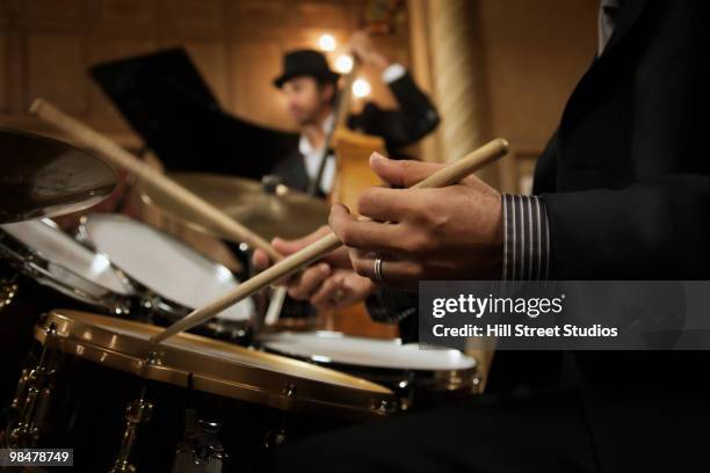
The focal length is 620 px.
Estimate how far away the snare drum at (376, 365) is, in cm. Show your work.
Endpoints: (259, 345), (480, 380)
Real size ~ 34.2 cm
Size in pixels = sqrt((480 - 259)**2 + (380 - 345)**2) = 224 px
Distance = focal length * real size / size in pixels = 620 * 34.2 / 224 = 94.7 cm
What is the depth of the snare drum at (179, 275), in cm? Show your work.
Endpoints: (83, 224), (252, 320)
Real size ~ 42.4 cm
Size in pixels = sqrt((252 - 83)**2 + (320 - 224)**2) = 194 px
Distance = focal length * real size / size in pixels = 620 * 42.4 / 194 = 135.5 cm
